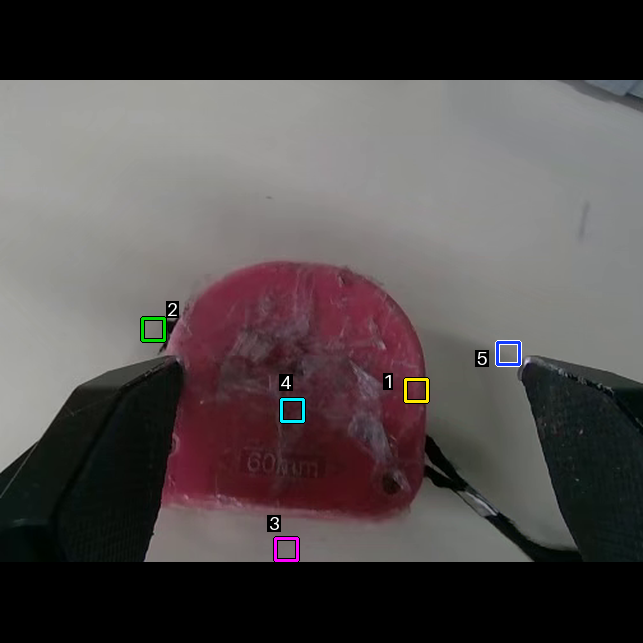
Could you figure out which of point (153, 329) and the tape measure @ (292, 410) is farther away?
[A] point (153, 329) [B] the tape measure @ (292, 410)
A
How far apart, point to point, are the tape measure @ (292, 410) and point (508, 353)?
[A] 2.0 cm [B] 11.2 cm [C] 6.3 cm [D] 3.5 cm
C
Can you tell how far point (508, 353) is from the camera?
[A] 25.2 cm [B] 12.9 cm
B
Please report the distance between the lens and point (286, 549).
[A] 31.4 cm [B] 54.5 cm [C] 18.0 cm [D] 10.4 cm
D
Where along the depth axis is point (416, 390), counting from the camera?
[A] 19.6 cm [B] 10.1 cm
B
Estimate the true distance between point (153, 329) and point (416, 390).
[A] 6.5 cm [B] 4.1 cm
A
